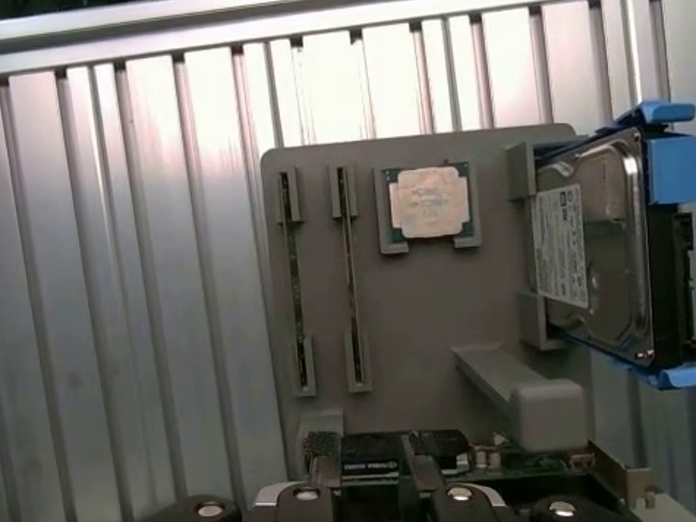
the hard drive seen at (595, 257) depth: 27.4 cm
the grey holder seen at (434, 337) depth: 38.2 cm
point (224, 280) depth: 38.8 cm
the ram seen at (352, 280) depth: 37.1 cm
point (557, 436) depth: 24.8 cm
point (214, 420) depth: 39.0 cm
